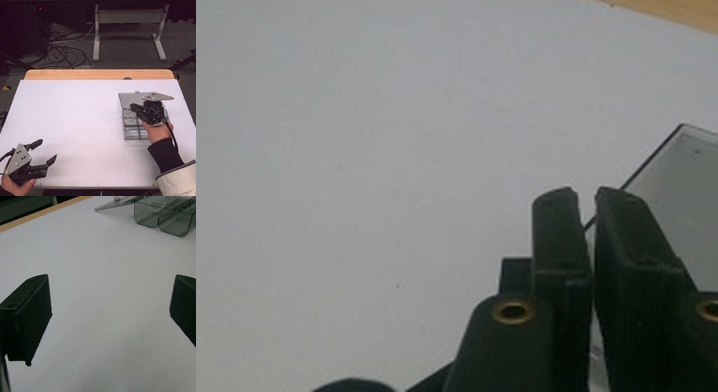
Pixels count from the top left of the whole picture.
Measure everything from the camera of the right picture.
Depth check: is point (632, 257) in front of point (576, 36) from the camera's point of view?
Yes
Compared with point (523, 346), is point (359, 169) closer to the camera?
No
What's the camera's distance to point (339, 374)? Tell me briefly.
The camera is 20.9 cm from point (339, 374).
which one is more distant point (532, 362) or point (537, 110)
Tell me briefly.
Point (537, 110) sits farther back.
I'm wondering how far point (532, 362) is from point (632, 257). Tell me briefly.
Best guess: 2.5 cm.
